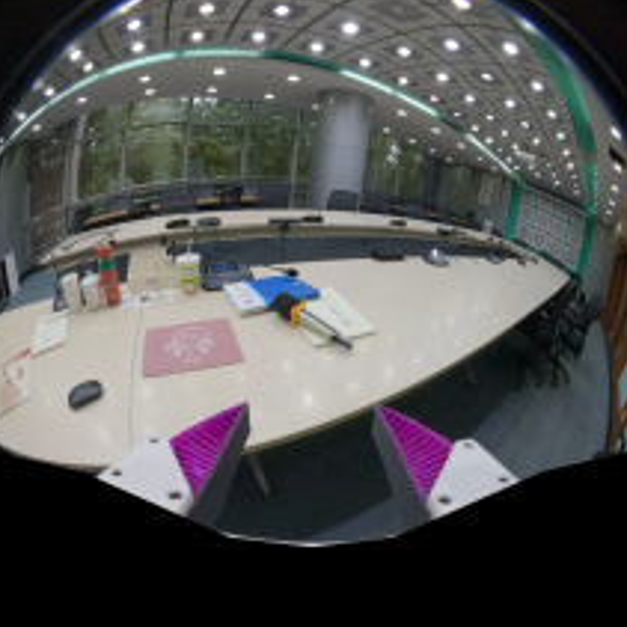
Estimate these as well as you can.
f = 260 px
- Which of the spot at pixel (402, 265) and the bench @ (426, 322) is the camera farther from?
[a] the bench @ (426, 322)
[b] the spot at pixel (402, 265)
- [b]
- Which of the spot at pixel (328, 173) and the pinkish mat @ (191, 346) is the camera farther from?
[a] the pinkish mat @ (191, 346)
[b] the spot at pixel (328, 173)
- [b]
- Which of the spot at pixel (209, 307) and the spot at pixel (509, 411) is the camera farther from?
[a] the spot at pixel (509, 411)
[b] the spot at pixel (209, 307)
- [a]
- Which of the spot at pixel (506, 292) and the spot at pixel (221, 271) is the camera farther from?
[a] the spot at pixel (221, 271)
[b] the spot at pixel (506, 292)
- [b]
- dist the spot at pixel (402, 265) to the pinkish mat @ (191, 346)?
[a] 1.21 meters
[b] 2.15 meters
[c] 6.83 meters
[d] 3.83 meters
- [a]
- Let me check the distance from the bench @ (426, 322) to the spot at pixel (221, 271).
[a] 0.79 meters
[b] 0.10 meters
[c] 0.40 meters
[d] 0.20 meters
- [a]
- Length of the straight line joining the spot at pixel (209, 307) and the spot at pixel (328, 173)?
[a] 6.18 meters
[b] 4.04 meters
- [b]
